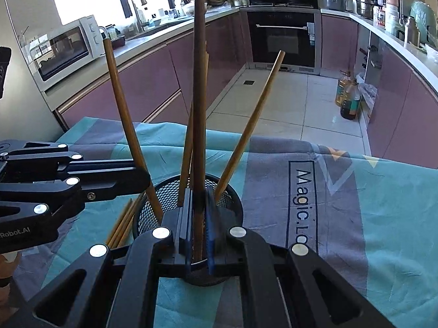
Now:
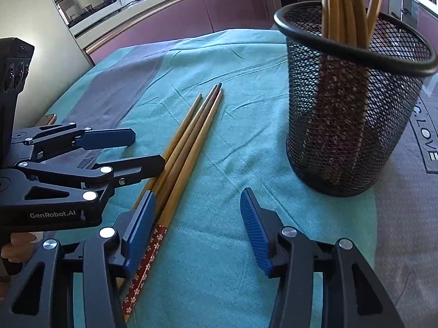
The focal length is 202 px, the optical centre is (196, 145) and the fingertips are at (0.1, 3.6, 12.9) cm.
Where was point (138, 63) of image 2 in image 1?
[95, 149]
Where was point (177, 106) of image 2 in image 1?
[116, 205]
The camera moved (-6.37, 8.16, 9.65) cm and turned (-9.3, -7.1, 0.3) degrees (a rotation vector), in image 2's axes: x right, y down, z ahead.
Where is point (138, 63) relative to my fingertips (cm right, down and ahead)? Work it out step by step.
Match in image 1: (95, 149)
Lens distortion: too large to triangulate
Estimated depth ≈ 30.0 cm
Right of the camera ≈ -9.6 cm
Down from the camera ≈ -13.4 cm
From the fingertips = (right, down, depth) − fingertips = (-9.6, -13.4, 30.0) − (0.1, 3.6, 12.9) = (-9.7, -17.0, 17.1) cm
Between the fingers? no
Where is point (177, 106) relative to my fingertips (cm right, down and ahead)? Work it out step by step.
Match in image 1: (116, 205)
Lens distortion: too large to triangulate
Estimated depth ≈ 19.7 cm
Right of the camera = (x − centre x) × depth ÷ focal length = (177 − 196) × 19.7 ÷ 202 = -1.9 cm
Down from the camera = (y − centre y) × depth ÷ focal length = (106 − 145) × 19.7 ÷ 202 = -3.8 cm
From the fingertips = (right, down, depth) − fingertips = (-1.9, -3.8, 19.7) − (0.1, 3.6, 12.9) = (-2.0, -7.4, 6.8) cm
Between the fingers? no
